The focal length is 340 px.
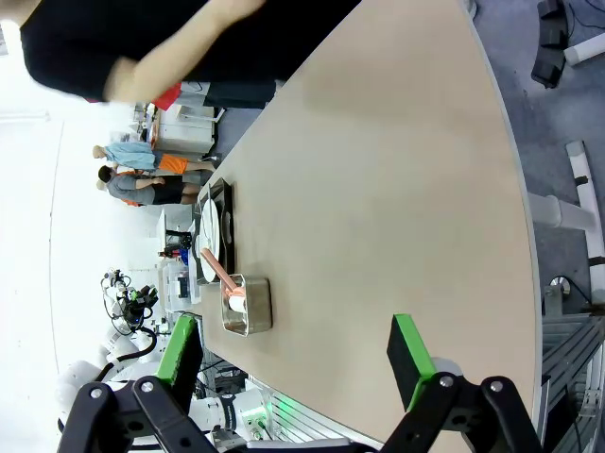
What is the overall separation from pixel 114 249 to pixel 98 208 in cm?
60.7

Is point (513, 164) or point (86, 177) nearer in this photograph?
point (513, 164)

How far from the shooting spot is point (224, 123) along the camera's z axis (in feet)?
14.620

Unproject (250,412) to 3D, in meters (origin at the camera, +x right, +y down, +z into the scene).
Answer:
(-0.177, 0.591, 1.004)

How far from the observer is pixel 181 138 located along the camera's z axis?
4256mm

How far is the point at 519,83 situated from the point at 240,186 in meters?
0.968

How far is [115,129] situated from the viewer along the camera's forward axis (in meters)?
4.207

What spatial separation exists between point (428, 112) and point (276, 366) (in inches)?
21.19

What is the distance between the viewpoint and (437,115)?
1.031 feet

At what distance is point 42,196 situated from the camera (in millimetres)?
3591

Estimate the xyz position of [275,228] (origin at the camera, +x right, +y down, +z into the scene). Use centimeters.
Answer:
(-5.4, -0.8, 65.0)

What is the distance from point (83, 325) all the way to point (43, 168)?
7.197 feet

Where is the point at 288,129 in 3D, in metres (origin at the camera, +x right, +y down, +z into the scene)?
(-0.028, -0.188, 0.603)

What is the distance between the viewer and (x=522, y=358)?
0.752 ft

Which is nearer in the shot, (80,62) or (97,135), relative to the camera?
(80,62)

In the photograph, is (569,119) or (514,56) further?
(514,56)

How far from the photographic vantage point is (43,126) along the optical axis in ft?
11.912

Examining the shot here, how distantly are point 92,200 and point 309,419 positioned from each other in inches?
171.71

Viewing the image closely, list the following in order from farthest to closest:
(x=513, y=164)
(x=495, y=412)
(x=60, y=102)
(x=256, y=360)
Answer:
(x=60, y=102) → (x=256, y=360) → (x=513, y=164) → (x=495, y=412)

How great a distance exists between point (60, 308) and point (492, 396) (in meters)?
4.850

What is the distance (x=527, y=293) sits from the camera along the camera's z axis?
232 mm

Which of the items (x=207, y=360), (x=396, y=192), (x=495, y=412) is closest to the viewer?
(x=495, y=412)

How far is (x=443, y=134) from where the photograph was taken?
30.9 centimetres
